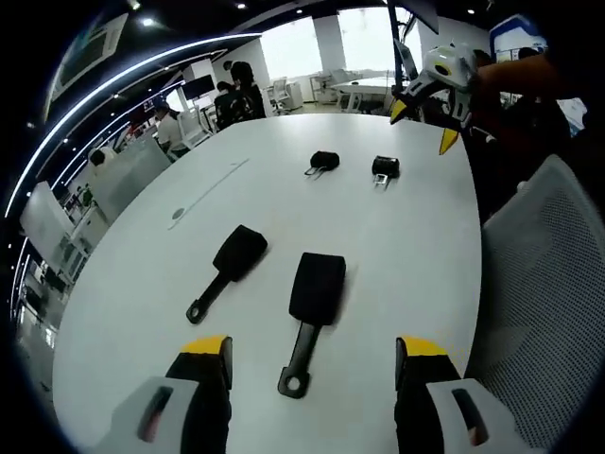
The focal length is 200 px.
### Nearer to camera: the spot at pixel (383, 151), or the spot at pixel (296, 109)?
the spot at pixel (383, 151)

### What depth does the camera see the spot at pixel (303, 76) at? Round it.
3.6 metres

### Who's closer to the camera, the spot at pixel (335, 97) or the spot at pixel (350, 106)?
the spot at pixel (350, 106)

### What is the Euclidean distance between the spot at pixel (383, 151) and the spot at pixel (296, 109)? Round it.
4.6 metres

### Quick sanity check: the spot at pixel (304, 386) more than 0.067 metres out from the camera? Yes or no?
yes

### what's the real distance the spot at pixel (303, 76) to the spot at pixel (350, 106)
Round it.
3.1 metres

